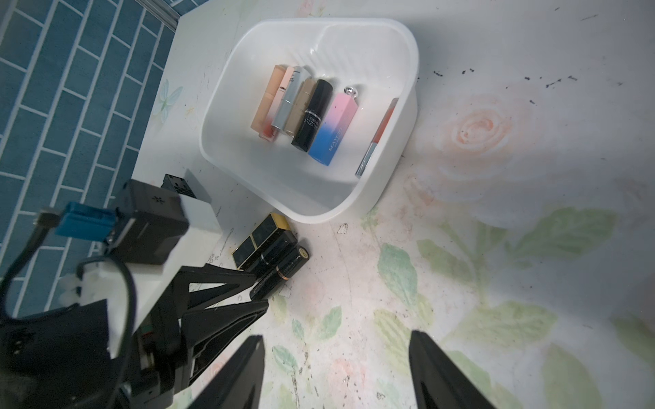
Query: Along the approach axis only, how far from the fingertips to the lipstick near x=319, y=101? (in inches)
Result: 8.7 in
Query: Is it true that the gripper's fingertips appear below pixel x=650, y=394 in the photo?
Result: No
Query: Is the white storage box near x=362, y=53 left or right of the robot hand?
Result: Right
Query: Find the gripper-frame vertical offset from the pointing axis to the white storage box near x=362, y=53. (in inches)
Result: 4.6 in up
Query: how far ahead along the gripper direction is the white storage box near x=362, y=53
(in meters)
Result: 0.203 m
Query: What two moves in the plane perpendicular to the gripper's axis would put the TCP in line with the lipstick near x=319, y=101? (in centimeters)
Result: 1.5 cm to the left, 7.6 cm up
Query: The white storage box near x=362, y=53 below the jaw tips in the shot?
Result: No
